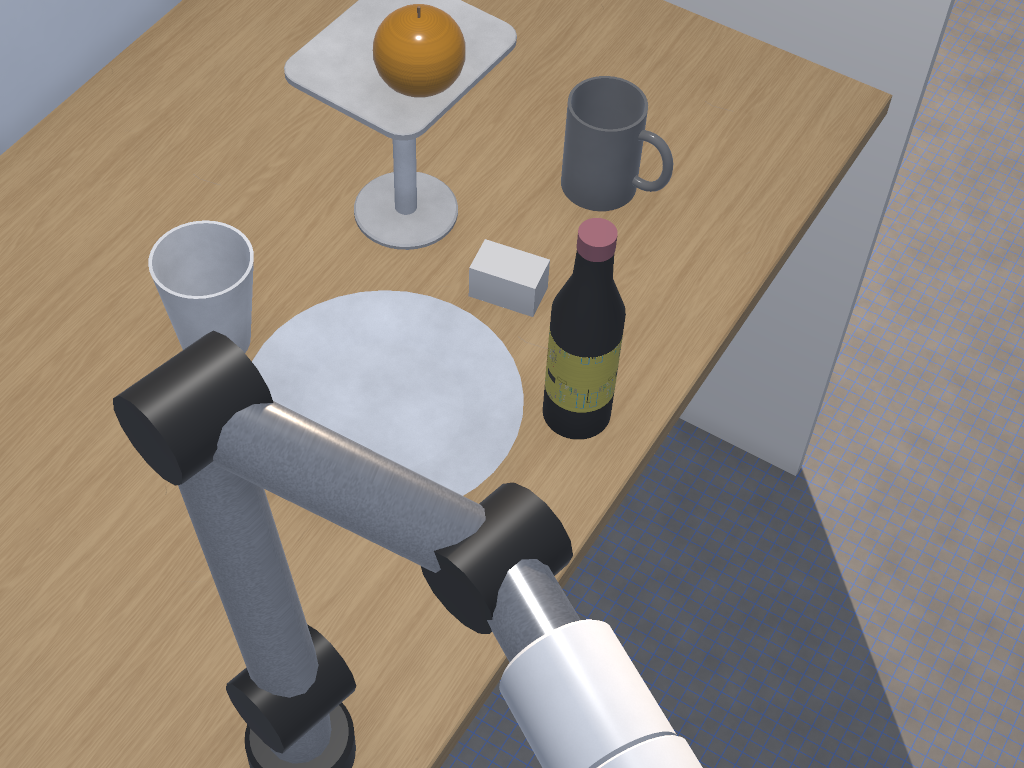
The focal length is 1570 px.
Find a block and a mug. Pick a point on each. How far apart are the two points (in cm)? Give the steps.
Block: at (508, 278), depth: about 140.6 cm
Mug: at (608, 153), depth: about 145.2 cm
Offset across the image: about 15.1 cm
Depth offset = 145.2 - 140.6 = 4.6 cm
Distance = sqrt(offset across the image^2 + depth offset^2) = sqrt(15.1^2 + 4.6^2) = 15.8 cm
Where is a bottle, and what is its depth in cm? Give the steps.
Location: (585, 338)
Edges: (550, 323), (622, 333)
Apparent span = sqrt((622 - 550)^2 + (333 - 323)^2) = 73 px
Physical span: about 5.8 cm
Distance from the camera = focal length * physical span / apparent span = 1570 * 5.8 / 73 = 124.7 cm
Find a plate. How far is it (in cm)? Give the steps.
Location: (401, 382)
Edges: (293, 318), (518, 430)
Apparent span = sqrt((518 - 293)^2 + (430 - 318)^2) = 251 px
Physical span: about 23.2 cm
Distance from the camera = focal length * physical span / apparent span = 1570 * 23.2 / 251 = 145.1 cm
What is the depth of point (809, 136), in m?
1.587
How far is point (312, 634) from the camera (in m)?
1.074
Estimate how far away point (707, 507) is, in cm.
229.8
